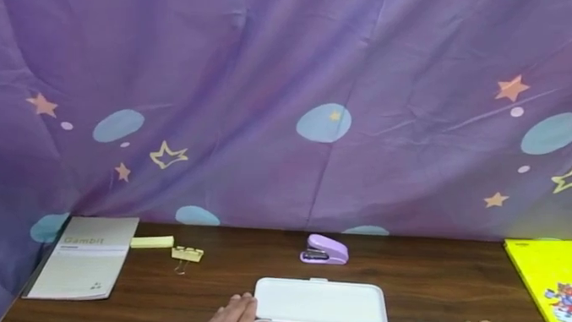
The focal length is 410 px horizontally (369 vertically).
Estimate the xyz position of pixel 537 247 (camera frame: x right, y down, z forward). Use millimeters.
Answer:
(440, 170, 749)

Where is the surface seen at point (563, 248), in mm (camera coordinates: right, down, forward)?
(483, 171, 747)

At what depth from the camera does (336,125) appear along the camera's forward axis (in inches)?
22.45

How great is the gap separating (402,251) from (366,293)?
14.4cm

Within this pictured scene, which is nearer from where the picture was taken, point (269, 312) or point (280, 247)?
point (269, 312)

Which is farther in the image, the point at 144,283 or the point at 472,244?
the point at 472,244

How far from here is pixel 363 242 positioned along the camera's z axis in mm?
768

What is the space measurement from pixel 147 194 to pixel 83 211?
0.16 metres

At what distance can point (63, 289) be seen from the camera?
0.64 metres

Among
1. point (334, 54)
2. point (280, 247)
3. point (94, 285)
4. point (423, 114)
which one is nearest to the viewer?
point (334, 54)

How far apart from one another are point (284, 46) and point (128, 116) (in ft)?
0.77

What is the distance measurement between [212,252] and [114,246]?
0.18 m

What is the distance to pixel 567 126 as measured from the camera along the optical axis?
0.58 m

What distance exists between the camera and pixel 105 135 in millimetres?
561

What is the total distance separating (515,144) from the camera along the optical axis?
0.60 m

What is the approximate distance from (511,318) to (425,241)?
0.20 metres

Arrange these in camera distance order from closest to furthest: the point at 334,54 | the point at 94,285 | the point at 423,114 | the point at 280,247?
1. the point at 334,54
2. the point at 423,114
3. the point at 94,285
4. the point at 280,247

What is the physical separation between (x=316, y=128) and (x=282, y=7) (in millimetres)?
172

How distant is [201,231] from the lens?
777mm

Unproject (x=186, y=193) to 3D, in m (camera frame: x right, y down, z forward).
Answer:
(-0.175, 0.064, 0.712)

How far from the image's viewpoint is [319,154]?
0.61 meters

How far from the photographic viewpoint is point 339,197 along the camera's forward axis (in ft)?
2.24

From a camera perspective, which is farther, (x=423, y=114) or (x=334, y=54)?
(x=423, y=114)
